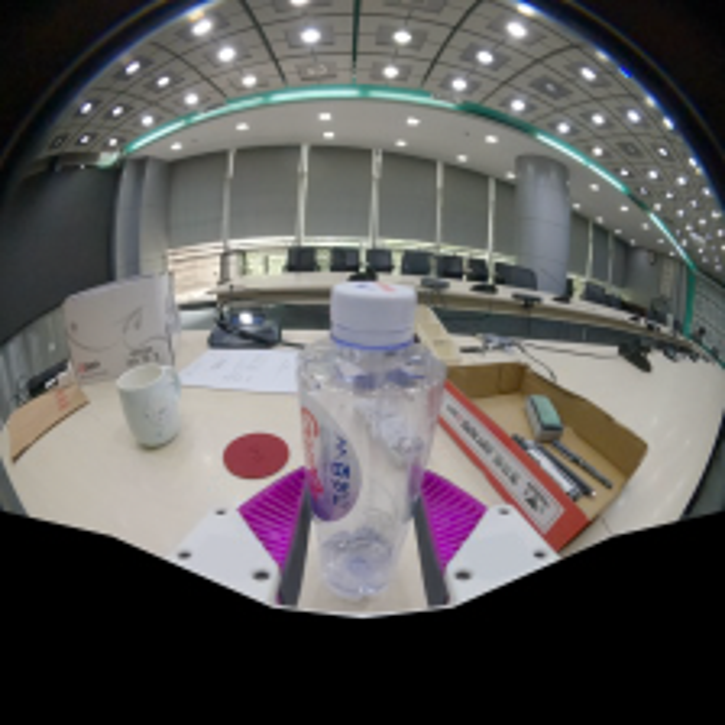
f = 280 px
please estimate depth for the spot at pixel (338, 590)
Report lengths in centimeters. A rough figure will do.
Around 16 centimeters.
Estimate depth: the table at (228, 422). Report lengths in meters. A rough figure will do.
The camera is 0.40 meters from the table at (228, 422).
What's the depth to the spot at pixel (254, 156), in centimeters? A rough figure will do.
389 centimeters or so.
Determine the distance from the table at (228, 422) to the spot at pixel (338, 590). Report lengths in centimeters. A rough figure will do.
Looks like 32 centimeters.
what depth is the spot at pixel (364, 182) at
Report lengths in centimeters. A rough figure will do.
I'd estimate 458 centimeters.
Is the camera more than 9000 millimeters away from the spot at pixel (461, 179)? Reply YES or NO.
NO
